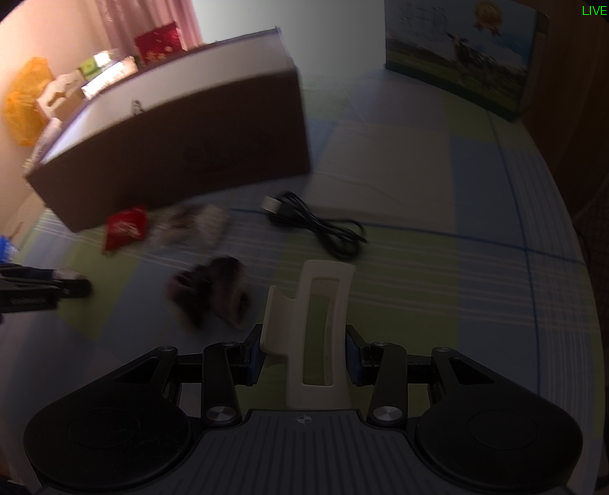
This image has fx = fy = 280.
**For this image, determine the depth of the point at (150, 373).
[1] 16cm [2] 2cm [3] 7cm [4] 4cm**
3

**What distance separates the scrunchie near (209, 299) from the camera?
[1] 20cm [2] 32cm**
1

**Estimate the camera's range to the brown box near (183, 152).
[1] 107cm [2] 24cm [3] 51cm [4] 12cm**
2

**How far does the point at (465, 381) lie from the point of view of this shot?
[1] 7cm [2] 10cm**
1

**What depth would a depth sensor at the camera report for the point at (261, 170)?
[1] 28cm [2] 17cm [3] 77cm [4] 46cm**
1

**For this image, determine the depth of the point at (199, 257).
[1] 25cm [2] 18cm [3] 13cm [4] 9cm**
1

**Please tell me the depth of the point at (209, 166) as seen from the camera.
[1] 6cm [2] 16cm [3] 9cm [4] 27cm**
4

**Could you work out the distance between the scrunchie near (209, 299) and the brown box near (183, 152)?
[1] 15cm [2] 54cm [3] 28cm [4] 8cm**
1

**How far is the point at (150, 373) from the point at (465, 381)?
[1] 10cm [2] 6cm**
1

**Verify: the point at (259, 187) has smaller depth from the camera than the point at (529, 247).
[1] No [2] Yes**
1

